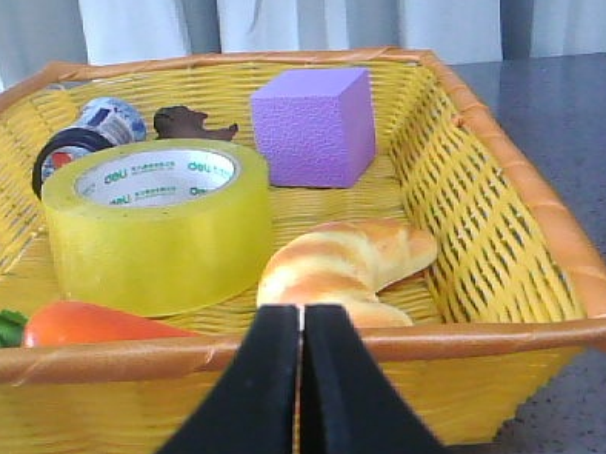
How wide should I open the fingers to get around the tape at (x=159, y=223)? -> 10.4 centimeters
